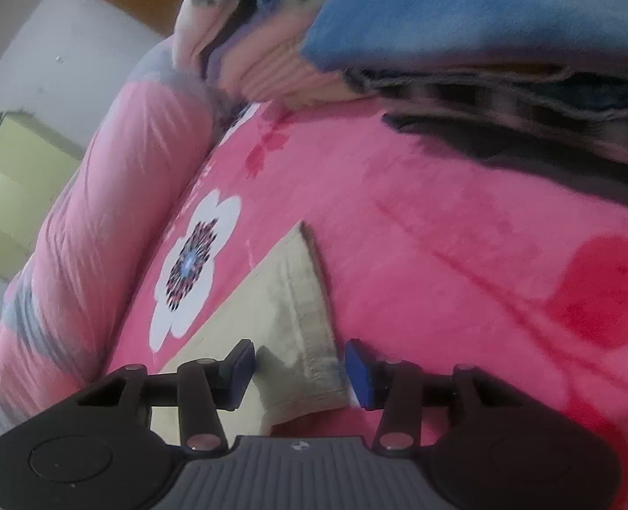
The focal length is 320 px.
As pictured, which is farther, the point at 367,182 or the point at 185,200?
the point at 185,200

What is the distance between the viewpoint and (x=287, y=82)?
1.073ft

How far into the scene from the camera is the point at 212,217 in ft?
1.449

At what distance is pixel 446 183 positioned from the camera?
0.557ft

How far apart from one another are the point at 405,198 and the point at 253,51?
22.5cm

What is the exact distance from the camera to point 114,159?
51.2cm

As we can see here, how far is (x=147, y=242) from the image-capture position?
59.2 centimetres

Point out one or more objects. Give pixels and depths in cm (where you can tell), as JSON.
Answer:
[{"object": "sheet", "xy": [457, 274], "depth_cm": 13.9}, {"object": "trouser leg", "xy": [298, 310]}]

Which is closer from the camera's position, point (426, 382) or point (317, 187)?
point (426, 382)

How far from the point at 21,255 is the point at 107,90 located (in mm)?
1230

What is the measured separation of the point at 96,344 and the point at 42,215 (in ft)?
5.316

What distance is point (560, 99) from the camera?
86 millimetres

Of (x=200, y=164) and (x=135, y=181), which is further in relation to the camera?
(x=200, y=164)

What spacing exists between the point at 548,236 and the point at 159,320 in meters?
0.451

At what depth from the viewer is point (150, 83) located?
544 millimetres

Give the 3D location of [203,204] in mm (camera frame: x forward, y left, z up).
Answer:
(501, 175, 81)

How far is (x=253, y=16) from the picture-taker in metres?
0.211

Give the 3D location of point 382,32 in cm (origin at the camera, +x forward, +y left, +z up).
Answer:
(11.0, -2.9, 9.0)
